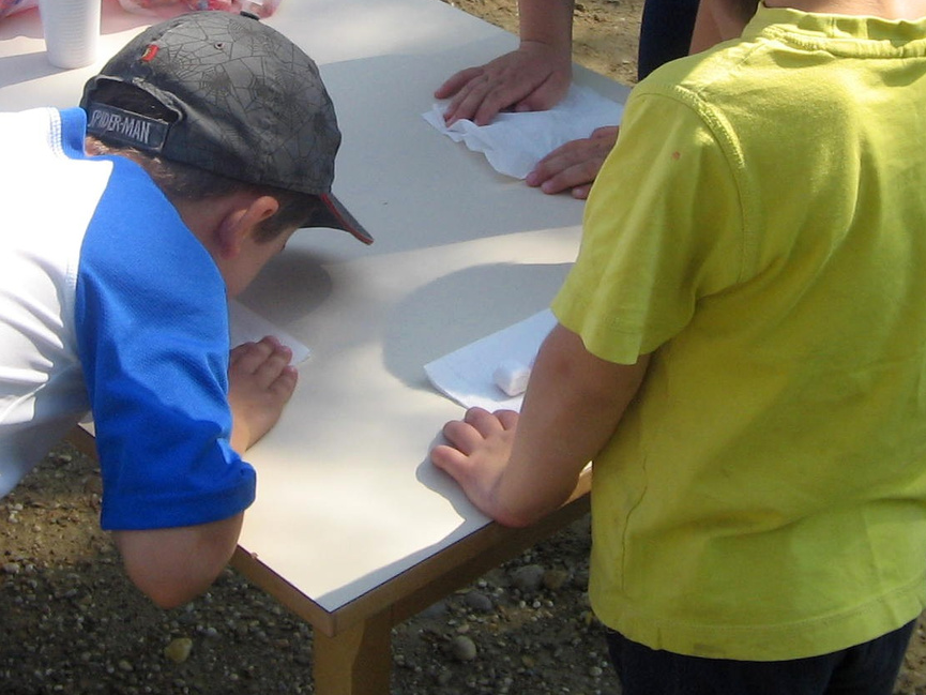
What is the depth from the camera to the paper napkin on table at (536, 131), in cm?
185.9
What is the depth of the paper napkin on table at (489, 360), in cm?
146.7
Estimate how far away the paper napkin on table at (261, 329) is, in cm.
153.1
